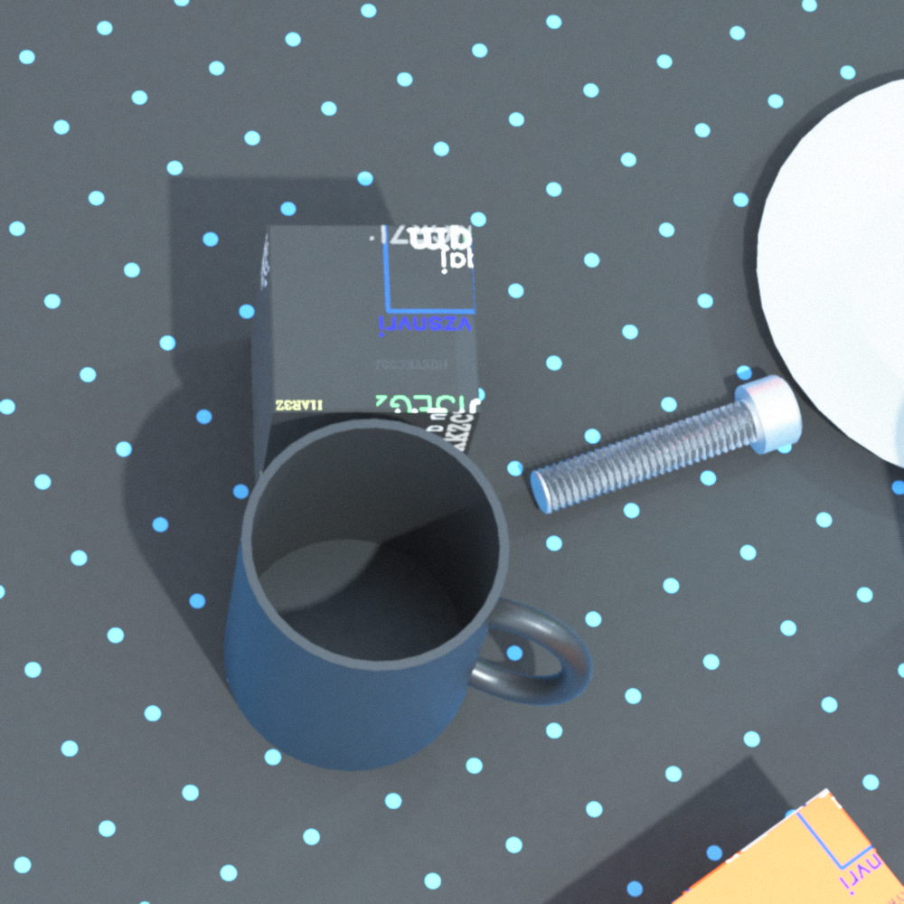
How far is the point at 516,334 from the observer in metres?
1.370

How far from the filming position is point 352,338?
1.262 metres

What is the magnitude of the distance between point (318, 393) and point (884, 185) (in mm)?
258

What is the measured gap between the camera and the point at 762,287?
4.493 ft

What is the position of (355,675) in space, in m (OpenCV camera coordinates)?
(-0.030, 0.069, 1.213)

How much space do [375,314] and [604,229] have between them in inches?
5.90

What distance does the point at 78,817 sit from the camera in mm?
1287

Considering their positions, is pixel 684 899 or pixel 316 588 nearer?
pixel 684 899

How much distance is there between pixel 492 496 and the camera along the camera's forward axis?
1.233 m

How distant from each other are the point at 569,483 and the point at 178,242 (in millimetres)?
164

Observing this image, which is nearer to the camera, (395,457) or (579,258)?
(395,457)

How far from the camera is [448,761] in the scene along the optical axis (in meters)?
1.308

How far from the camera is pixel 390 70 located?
1403 mm

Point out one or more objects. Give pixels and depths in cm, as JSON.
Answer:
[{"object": "bolt", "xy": [676, 445], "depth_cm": 134.0}, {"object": "mug", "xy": [377, 588], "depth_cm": 132.4}]

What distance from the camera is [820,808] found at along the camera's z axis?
1237 mm

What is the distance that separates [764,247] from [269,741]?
9.88 inches

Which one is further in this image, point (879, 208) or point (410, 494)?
point (879, 208)

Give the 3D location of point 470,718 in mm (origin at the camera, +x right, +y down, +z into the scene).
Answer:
(6, 90, 1314)
